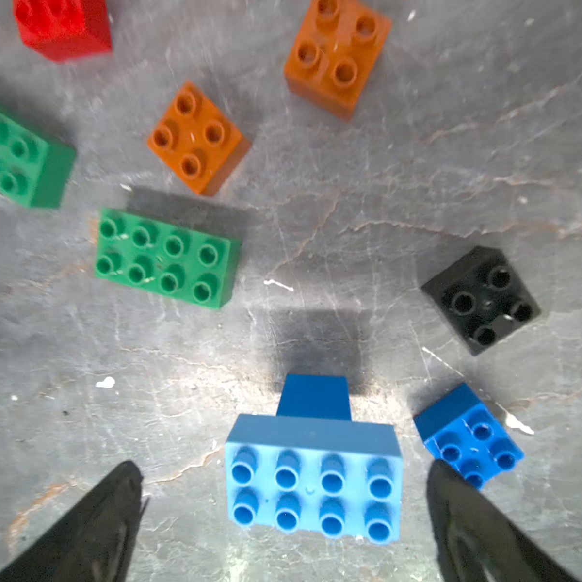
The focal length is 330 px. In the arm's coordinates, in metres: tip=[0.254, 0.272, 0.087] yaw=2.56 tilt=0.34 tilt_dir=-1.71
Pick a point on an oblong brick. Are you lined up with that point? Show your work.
Oblong brick: pixel (311, 483)
Going straight down, the gripper lands at: (307, 374)
Error right in the image ≈ 0.007 m
Error up in the image ≈ -0.021 m
Image right, in the arm's axes = (cos(yaw), sin(yaw)) = (cos(2.56), sin(2.56)) = (-0.836, 0.549)
Image up, in the arm's axes = (-sin(yaw), cos(yaw)) = (-0.549, -0.836)
Move = error right · image right + error up · image up = 0.007 · (-0.836, 0.549) + (-0.021) · (-0.549, -0.836) = (0.006, 0.021) m
Target = tip + move = (0.254, 0.272) + (0.006, 0.021) = (0.260, 0.293) m
Distance to move = √(0.006² + 0.021²) = 0.022 m
Lined up (within 0.02 m)? 0.022 ≥ 0.02, so no
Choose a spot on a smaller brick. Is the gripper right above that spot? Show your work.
Smaller brick: pixel (313, 398)
Going straight down, the gripper lands at: (307, 374)
Error right in the image ≈ 0.004 m
Error up in the image ≈ -0.006 m
Image right, in the arm's axes = (cos(yaw), sin(yaw)) = (cos(2.56), sin(2.56)) = (-0.836, 0.549)
Image up, in the arm's axes = (-sin(yaw), cos(yaw)) = (-0.549, -0.836)
Move = error right · image right + error up · image up = 0.004 · (-0.836, 0.549) + (-0.006) · (-0.549, -0.836) = (0.000, 0.007) m
Target = tip + move = (0.254, 0.272) + (0.000, 0.007) = (0.254, 0.279) m
Distance to move = √(0.000² + 0.007²) = 0.007 m
Lined up (within 0.02 m)? 0.007 < 0.02, so yes
